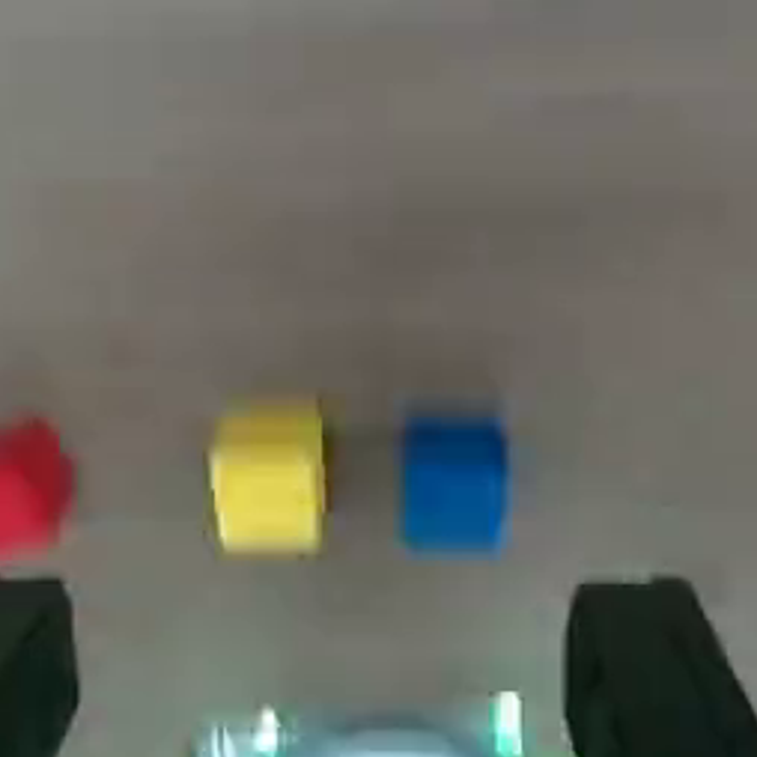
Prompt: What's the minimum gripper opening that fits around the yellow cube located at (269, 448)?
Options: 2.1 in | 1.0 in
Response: 2.1 in

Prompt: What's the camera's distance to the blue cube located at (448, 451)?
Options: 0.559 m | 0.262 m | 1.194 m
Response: 0.559 m

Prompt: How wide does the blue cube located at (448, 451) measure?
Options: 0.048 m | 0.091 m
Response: 0.048 m

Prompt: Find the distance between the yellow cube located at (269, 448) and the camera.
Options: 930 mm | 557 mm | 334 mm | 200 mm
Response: 557 mm

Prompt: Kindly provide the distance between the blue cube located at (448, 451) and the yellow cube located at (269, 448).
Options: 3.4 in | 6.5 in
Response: 3.4 in

